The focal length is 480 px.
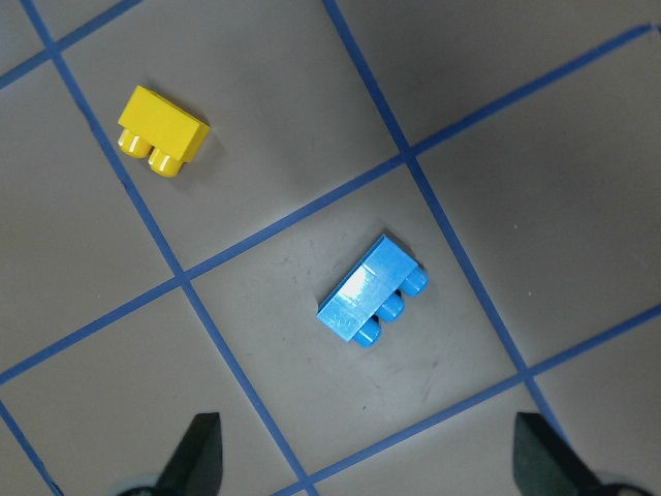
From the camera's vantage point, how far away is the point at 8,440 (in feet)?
1.605

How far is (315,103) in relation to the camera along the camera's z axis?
43.0 cm

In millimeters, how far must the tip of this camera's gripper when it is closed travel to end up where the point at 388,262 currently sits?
261

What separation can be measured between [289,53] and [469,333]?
30.4 cm

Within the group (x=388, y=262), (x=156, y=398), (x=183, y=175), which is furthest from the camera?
(x=156, y=398)

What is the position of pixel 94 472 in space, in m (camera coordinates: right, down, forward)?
(-0.245, 0.228, 0.489)

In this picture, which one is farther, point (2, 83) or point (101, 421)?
point (101, 421)

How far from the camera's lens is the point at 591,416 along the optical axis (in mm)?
455

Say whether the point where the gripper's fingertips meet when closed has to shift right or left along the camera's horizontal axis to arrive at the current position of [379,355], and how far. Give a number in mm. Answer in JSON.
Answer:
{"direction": "right", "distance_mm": 32}

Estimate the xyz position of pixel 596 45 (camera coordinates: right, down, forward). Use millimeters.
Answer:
(227, -176, 411)

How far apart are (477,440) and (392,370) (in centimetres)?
10.8

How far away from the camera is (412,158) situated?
432mm

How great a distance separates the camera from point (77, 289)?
0.464 meters

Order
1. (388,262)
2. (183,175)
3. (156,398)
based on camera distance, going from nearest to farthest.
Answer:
1. (388,262)
2. (183,175)
3. (156,398)

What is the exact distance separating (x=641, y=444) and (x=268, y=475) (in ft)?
1.193

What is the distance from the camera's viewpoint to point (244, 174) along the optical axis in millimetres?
441

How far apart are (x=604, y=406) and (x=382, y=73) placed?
1.222ft

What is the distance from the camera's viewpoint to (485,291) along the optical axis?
44.4 cm

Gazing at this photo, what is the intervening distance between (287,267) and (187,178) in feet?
0.407

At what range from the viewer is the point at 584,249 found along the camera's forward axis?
43.4cm

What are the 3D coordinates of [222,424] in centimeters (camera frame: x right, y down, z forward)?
(-11.0, 17.3, 47.5)

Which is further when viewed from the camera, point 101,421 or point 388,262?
point 101,421

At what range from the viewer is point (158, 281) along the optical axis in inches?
18.07

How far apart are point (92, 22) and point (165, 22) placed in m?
0.068

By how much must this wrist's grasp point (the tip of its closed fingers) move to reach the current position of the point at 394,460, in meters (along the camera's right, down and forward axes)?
(0.047, 0.149, 0.310)

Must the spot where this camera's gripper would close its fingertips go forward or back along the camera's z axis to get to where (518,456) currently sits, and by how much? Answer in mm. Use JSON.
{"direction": "back", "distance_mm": 19}

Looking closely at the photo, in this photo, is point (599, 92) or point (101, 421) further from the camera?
point (101, 421)
